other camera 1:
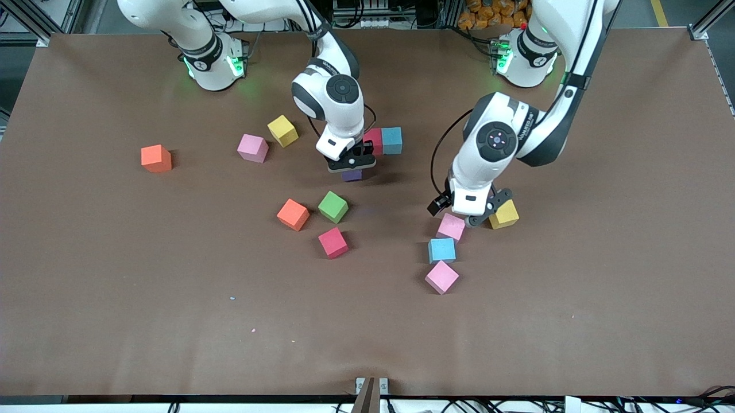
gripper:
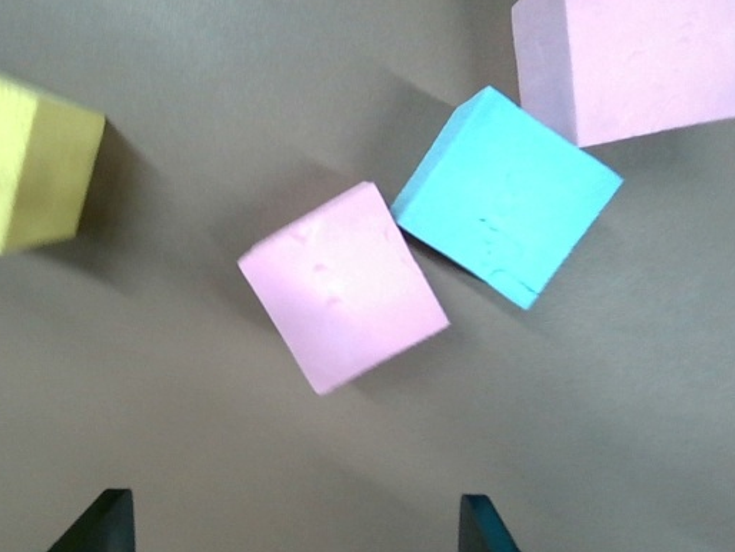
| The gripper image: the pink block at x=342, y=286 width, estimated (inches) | 2 |
